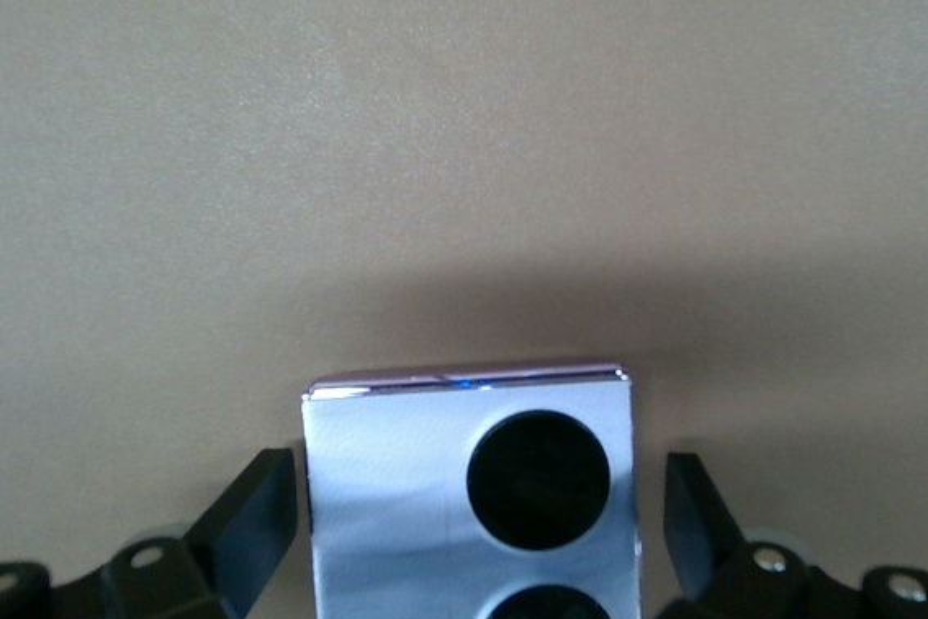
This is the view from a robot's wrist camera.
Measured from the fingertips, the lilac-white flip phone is 2.1 cm away.
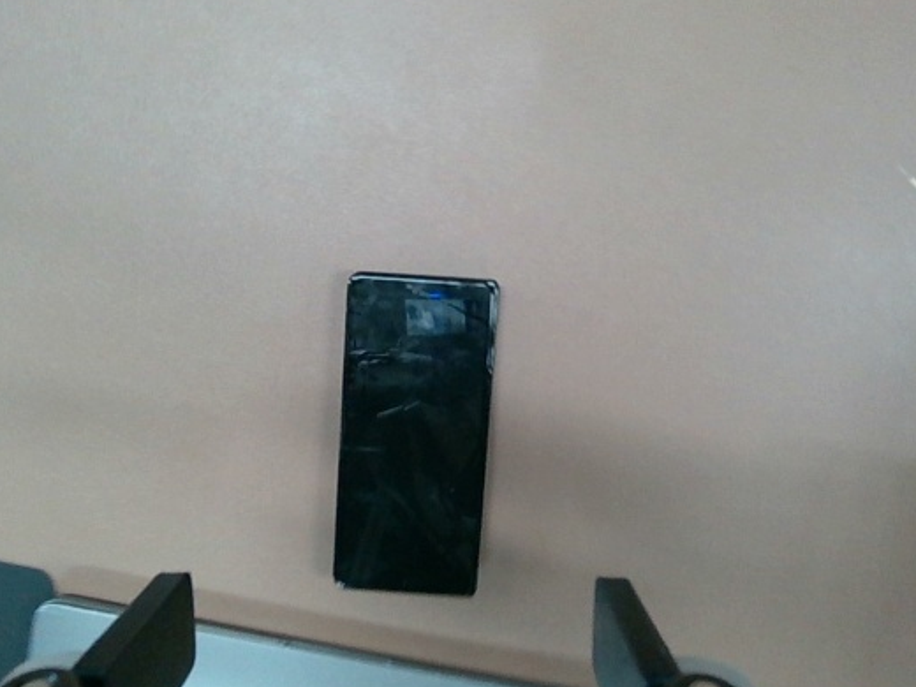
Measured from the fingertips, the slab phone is 16.5 cm away.
